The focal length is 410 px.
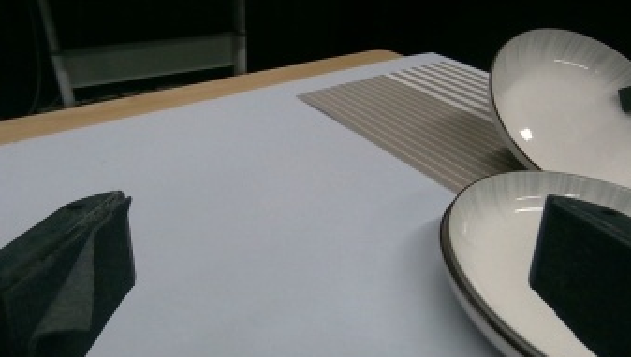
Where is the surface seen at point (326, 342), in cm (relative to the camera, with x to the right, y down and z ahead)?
(0.6, 8.7, 21.4)

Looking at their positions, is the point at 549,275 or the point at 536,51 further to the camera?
the point at 536,51

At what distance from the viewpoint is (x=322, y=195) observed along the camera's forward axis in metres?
0.325

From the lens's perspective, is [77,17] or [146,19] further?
[146,19]

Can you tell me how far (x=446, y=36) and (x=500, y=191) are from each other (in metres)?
0.893

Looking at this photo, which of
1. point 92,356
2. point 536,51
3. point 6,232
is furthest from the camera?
point 536,51

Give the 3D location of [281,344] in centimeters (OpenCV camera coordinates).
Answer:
(-1.8, 8.7, 21.0)

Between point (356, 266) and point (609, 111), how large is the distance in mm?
318

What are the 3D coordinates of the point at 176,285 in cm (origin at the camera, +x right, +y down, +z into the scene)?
(-8.2, 6.3, 23.5)

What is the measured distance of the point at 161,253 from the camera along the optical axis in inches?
10.04

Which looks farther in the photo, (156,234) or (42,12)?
(42,12)

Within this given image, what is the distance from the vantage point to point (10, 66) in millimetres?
1377

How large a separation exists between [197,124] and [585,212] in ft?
1.223

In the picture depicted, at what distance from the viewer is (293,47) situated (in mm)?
1909

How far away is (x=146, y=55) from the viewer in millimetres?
1607

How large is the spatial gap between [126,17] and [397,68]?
1317 mm

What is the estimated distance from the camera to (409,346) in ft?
0.714

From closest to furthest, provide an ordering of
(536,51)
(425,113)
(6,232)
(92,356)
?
(92,356), (6,232), (536,51), (425,113)

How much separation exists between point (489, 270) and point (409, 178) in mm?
116

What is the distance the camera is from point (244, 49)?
180.7 cm

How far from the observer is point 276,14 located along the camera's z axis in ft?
5.997

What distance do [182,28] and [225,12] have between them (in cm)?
20.5

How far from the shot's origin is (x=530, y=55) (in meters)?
0.409
